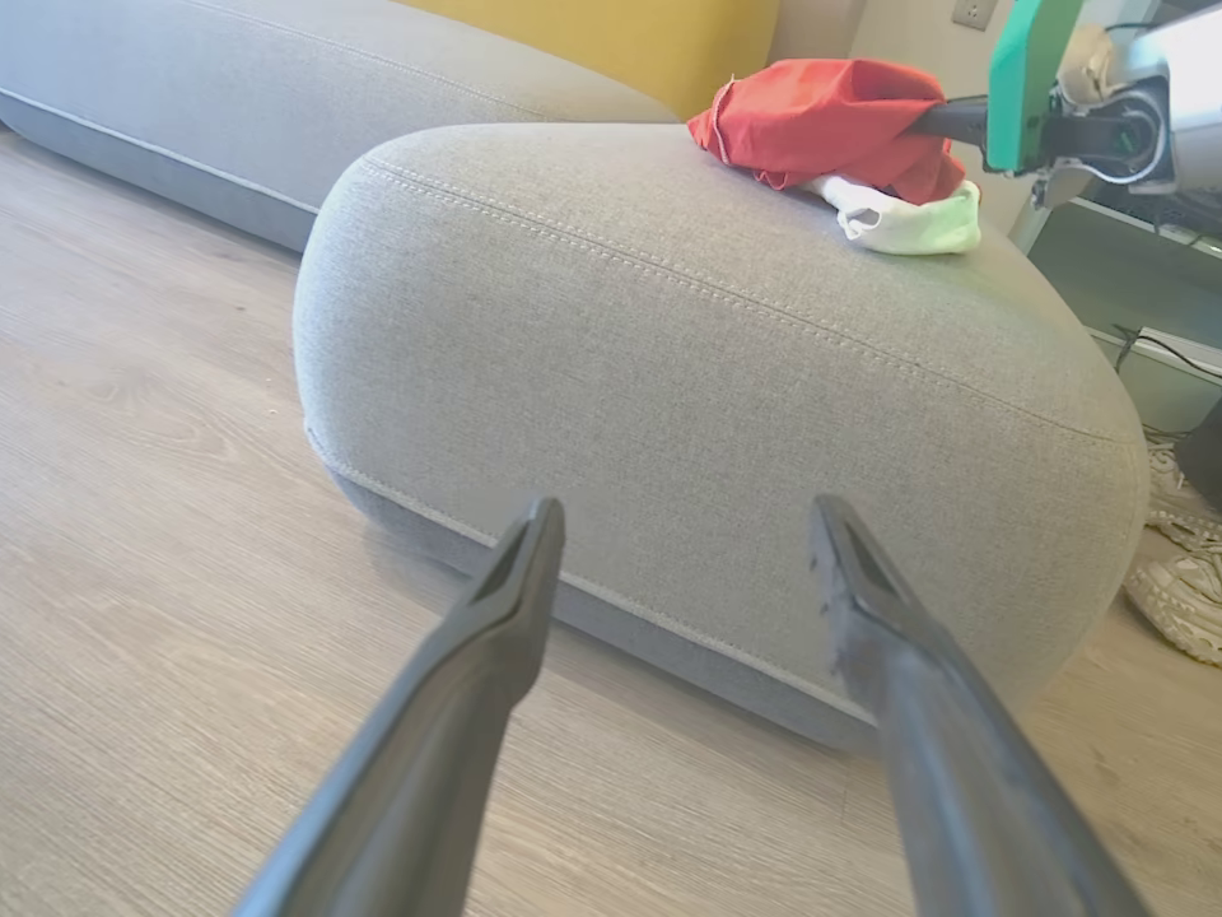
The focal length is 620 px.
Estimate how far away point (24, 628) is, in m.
0.412
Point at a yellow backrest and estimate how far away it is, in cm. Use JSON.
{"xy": [672, 46], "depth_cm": 115.9}
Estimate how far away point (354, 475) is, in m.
0.456
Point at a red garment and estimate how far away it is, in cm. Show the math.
Position in the image: (802, 122)
Opposite edges: (823, 175), (836, 61)
Apparent size = √((836 − 823)² + (175 − 61)²) = 115 px
Physical size ≈ 7.8 cm
Depth = focal length × physical size ÷ apparent size = 620 × 7.8 ÷ 115 = 42.1 cm
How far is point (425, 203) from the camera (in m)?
0.371
